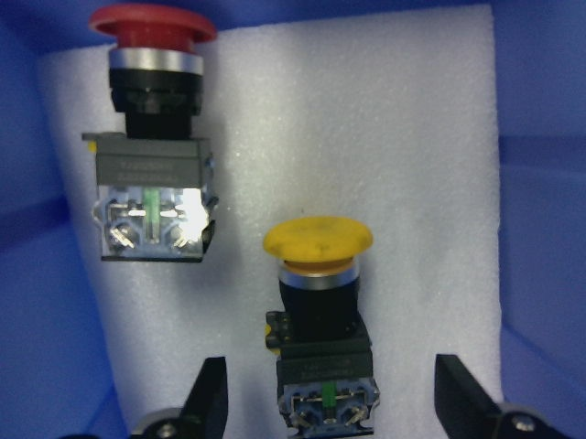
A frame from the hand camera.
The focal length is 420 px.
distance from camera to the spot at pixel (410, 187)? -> 17.6 cm
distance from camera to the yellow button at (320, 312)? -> 15.2 cm
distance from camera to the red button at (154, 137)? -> 13.6 cm
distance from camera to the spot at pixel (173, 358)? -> 18.1 cm
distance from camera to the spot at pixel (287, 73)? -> 16.5 cm
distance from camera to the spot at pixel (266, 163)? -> 17.0 cm
